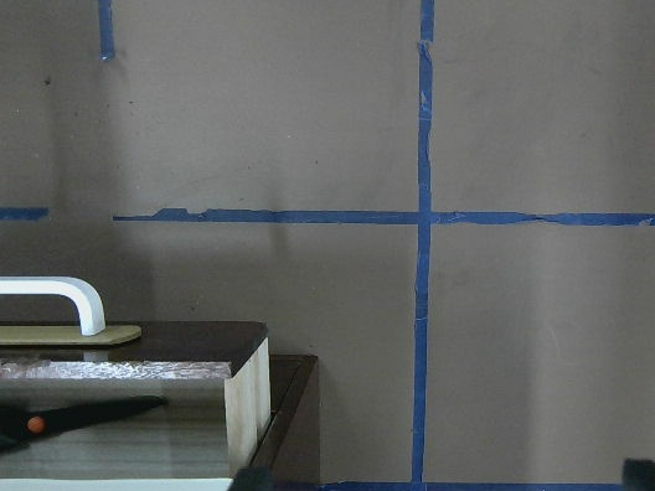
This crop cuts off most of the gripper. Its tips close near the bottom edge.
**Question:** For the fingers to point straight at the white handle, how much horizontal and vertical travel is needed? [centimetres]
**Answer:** Left 20.6 centimeters and up 1.9 centimeters.

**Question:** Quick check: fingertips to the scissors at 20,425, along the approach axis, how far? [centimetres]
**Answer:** 19.1 centimeters.

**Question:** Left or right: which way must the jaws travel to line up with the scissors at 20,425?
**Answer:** Left.

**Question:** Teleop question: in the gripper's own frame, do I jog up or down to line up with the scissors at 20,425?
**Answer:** Down.

